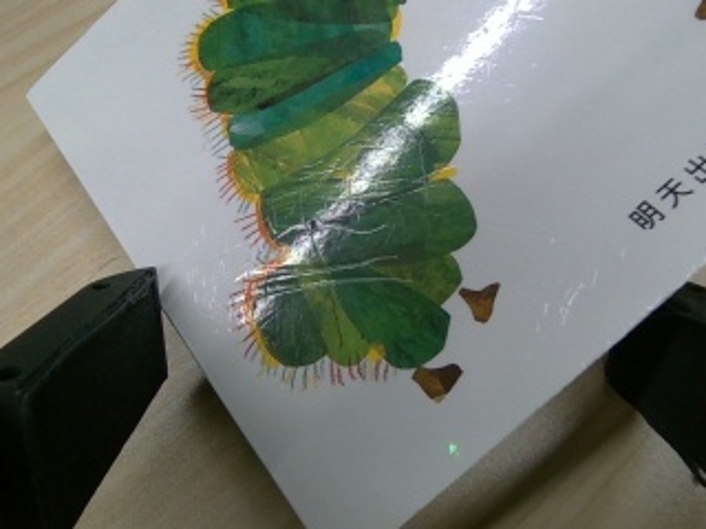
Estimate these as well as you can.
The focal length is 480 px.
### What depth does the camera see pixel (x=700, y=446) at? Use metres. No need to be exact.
around 0.07 m

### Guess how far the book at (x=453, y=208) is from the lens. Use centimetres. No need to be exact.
around 7 cm

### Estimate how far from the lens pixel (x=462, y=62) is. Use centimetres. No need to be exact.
around 8 cm

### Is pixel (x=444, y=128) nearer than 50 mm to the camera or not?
no

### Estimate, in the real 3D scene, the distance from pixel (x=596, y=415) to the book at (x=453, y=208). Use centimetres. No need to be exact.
around 6 cm

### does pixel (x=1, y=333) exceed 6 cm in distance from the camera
yes

